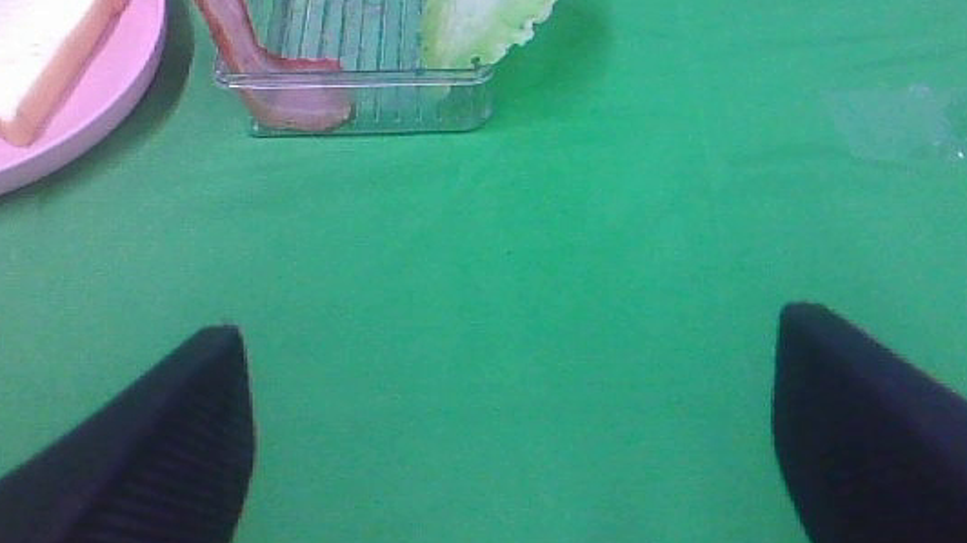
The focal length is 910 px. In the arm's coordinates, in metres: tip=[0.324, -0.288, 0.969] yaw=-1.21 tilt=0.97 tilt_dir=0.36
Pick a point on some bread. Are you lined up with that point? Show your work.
Bread: pixel (9, 33)
Where the gripper would land, going straight down: below the image
Gap right in the image ≈ -0.236 m
Gap up in the image ≈ 0.260 m
Image right, in the arm's axes = (cos(yaw), sin(yaw)) = (cos(-1.21), sin(-1.21)) = (0.353, -0.936)
Image up, in the arm's axes = (-sin(yaw), cos(yaw)) = (0.936, 0.353)
Move = gap right · image right + gap up · image up = -0.236 · (0.353, -0.936) + 0.260 · (0.936, 0.353) = (0.160, 0.313) m
Goal = tip + move = (0.324, -0.288) + (0.160, 0.313) = (0.484, 0.025) m
Length of the move = √(0.160² + 0.313²) = 0.352 m
Lined up (within 0.02 m)? 0.352 ≥ 0.02, so no
